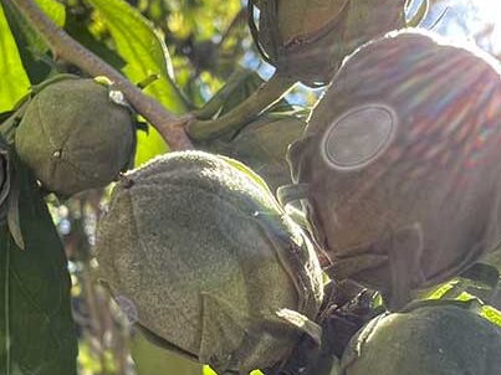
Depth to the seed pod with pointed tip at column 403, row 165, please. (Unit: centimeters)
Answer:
11.5 cm.
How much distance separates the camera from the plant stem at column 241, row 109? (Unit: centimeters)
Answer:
15.2 cm.
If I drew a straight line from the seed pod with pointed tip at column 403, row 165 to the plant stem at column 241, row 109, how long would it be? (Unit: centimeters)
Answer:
4.0 cm.
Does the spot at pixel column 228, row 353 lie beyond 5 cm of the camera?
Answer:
Yes.
